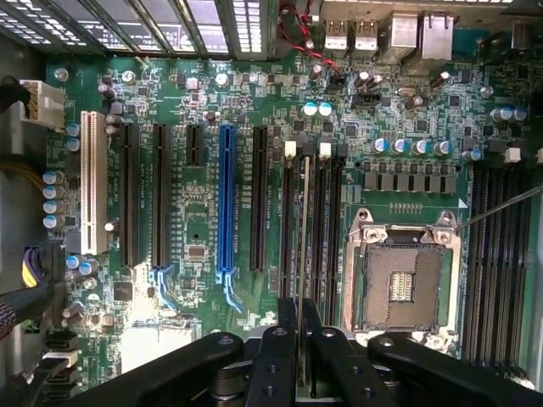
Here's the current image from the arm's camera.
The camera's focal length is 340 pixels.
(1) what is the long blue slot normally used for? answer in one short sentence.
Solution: it's used for plugging in an expansion card, like a graphics card.
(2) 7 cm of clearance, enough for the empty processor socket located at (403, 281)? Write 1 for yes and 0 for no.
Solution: 1
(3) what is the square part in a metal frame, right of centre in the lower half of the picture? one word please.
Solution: socket
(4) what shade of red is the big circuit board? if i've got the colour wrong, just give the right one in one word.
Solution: green
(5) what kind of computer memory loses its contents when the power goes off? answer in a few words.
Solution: volatile memory, such as ram
